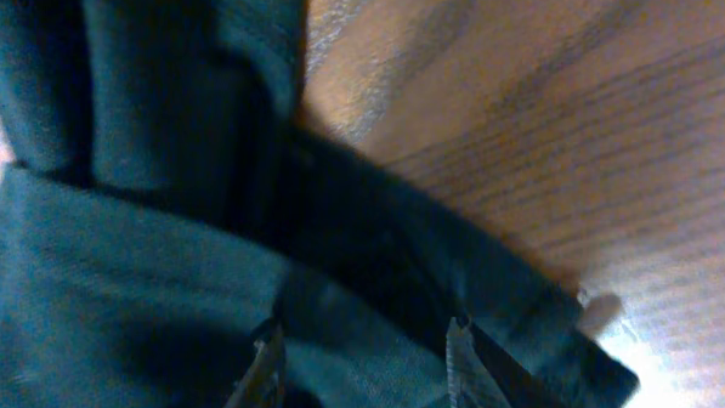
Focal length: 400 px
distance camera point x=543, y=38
0.086 m from the camera.

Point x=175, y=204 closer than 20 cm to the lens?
Yep

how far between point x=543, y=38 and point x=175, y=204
About 0.104 m.

